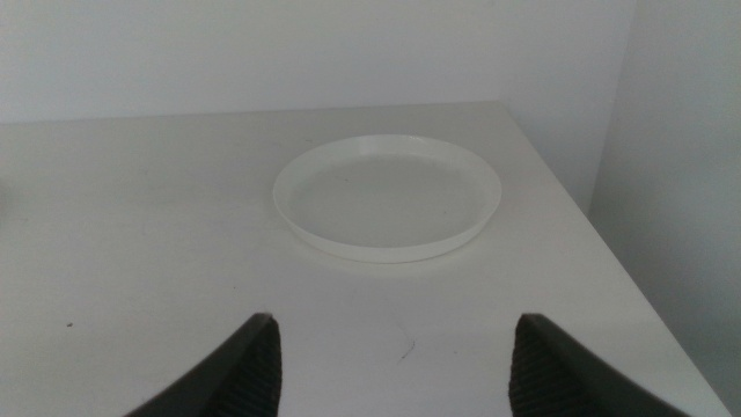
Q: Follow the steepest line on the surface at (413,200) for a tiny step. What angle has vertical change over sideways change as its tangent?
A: ~1 degree
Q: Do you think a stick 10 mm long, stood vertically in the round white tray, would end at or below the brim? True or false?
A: True
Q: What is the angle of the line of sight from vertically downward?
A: ~58 degrees
